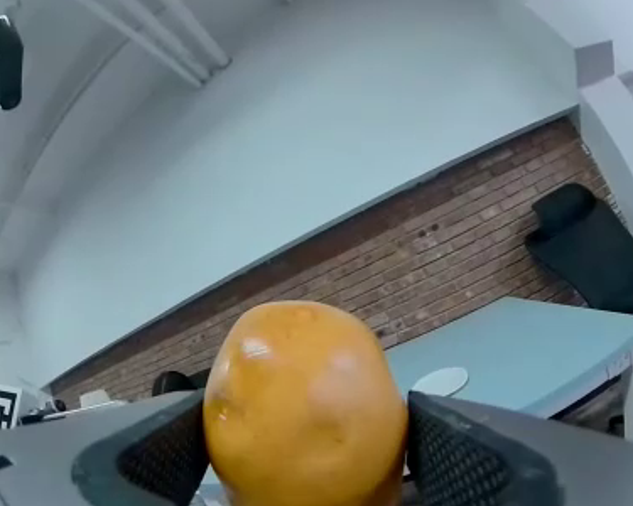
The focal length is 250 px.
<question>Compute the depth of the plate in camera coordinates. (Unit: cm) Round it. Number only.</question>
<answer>59</answer>
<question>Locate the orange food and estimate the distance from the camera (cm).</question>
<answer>(308, 425), 6cm</answer>
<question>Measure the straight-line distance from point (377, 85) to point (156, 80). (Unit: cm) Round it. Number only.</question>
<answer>169</answer>
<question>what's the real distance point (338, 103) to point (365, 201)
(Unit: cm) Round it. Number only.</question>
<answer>58</answer>
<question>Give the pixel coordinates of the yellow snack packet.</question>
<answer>No yellow snack packet in this image</answer>
